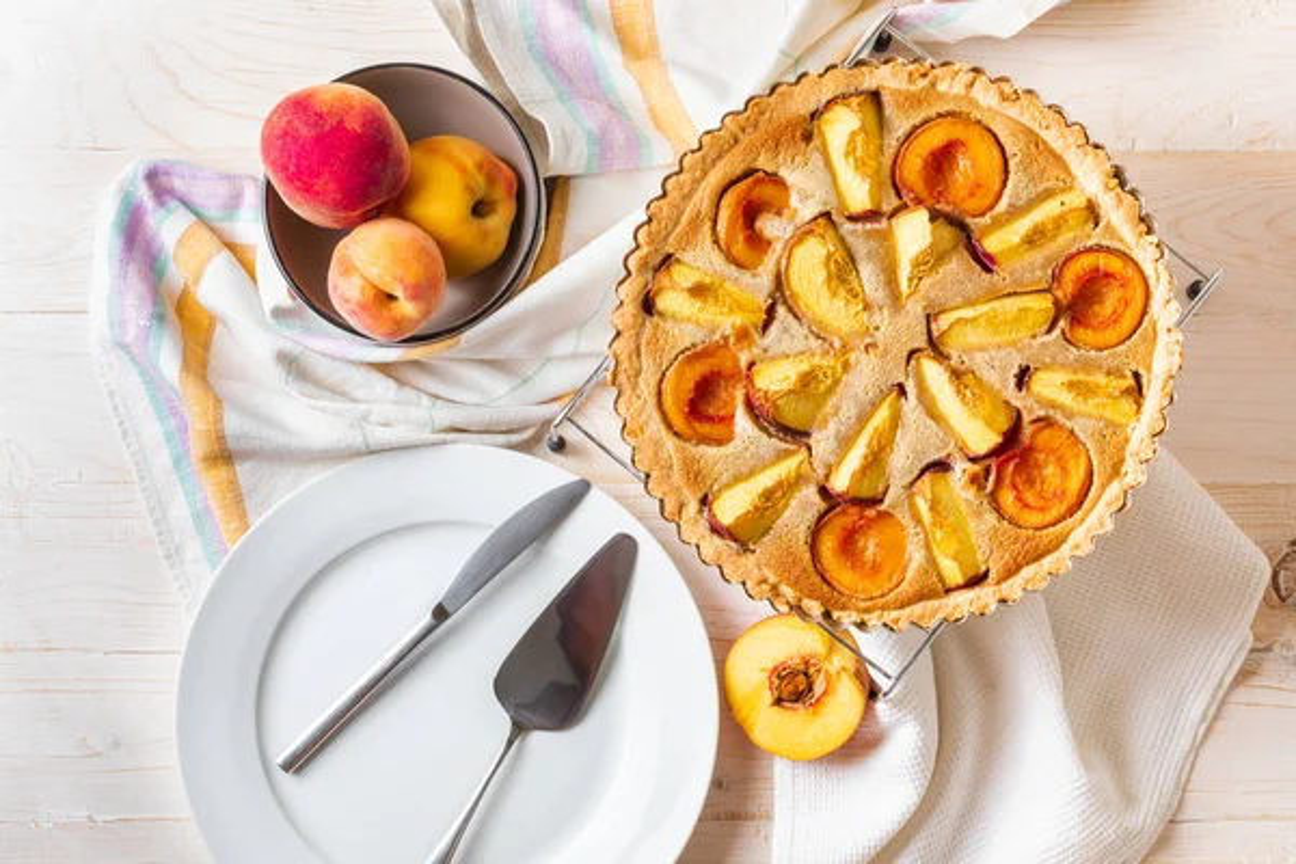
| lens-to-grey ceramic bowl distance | 1004 millimeters |
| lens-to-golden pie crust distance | 897 millimeters |
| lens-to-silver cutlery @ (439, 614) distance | 1003 millimeters |
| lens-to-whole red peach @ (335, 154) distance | 929 millimeters |
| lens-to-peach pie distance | 897 millimeters |
